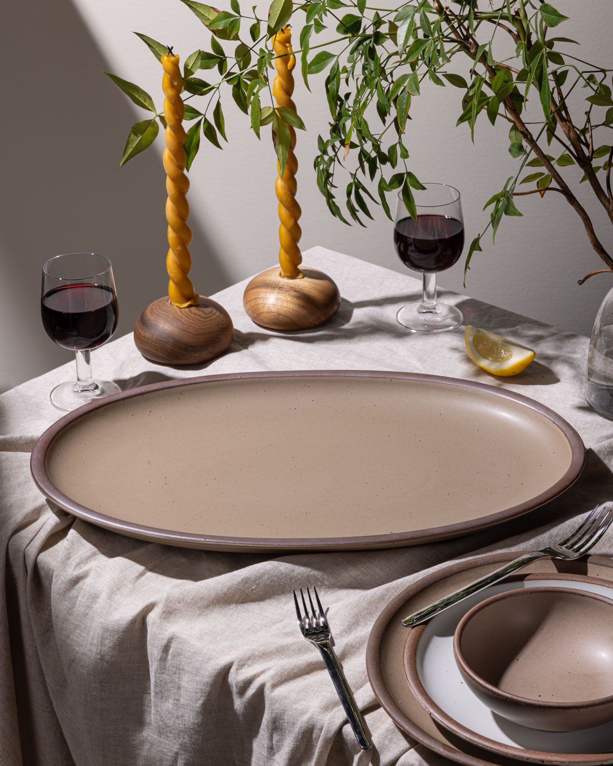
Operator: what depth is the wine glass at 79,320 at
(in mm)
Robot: 1062 mm
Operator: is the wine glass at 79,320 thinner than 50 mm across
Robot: no
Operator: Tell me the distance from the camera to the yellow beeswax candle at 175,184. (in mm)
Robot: 1137 mm
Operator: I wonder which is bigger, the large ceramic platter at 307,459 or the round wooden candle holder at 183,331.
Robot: the large ceramic platter
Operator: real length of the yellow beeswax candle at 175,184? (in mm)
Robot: 247 mm
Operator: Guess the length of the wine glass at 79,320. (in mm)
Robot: 136 mm
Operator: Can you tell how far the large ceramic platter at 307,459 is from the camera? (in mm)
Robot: 1015 mm
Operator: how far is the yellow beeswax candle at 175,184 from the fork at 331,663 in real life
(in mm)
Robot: 515 mm
